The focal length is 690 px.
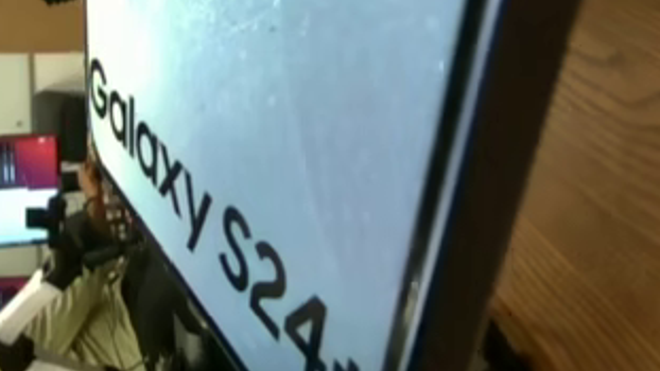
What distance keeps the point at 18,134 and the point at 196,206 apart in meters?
3.511

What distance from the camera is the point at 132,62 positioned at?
8.5 centimetres

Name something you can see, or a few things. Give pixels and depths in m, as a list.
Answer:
- phone (283,26): 0.057 m

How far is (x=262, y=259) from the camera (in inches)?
2.62

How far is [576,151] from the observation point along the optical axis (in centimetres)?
41.3

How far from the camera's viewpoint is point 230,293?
2.85 inches

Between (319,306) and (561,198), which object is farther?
(561,198)

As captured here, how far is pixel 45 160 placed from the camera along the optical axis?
3.264m

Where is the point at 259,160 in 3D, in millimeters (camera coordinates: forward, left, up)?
(64, 7, 2)

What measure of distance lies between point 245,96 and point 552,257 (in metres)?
0.401

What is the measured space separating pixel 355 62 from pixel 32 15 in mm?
766

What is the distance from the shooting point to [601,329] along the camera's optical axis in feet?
1.333

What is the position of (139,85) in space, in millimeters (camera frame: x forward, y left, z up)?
(85, 24, 13)

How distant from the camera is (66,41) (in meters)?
0.736

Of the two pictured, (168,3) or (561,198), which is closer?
(168,3)

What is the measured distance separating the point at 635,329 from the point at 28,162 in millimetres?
3311

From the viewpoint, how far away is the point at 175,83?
0.249 feet
